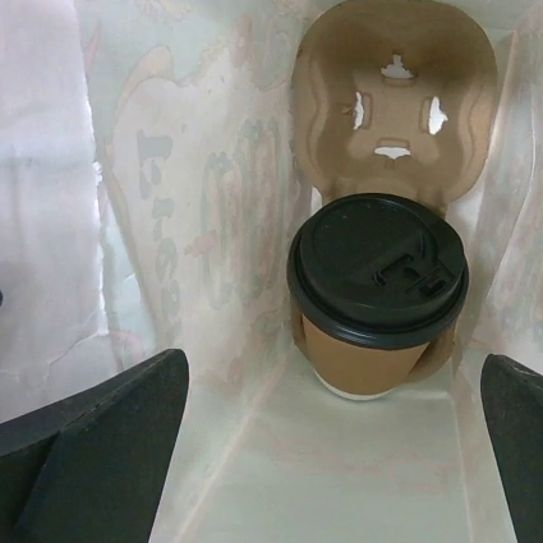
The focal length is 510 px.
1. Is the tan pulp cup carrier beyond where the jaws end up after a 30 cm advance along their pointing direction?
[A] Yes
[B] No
B
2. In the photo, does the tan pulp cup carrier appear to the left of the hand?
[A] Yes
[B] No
B
